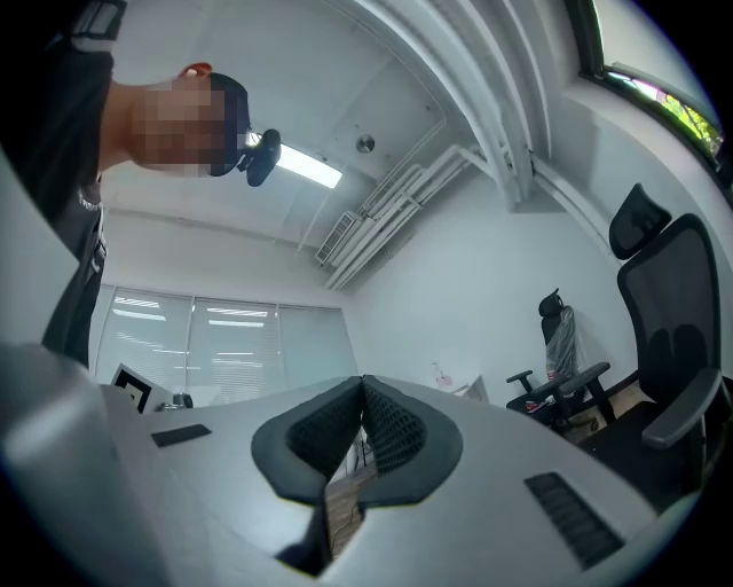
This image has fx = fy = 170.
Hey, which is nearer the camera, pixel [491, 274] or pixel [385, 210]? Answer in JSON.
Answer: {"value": "pixel [491, 274]"}
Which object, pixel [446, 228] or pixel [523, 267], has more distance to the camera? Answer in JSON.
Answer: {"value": "pixel [446, 228]"}
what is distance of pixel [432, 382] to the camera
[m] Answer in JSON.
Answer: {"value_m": 1.91}
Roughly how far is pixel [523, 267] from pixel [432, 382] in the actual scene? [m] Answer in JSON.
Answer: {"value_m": 1.65}
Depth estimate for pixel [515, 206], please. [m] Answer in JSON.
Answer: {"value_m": 1.35}
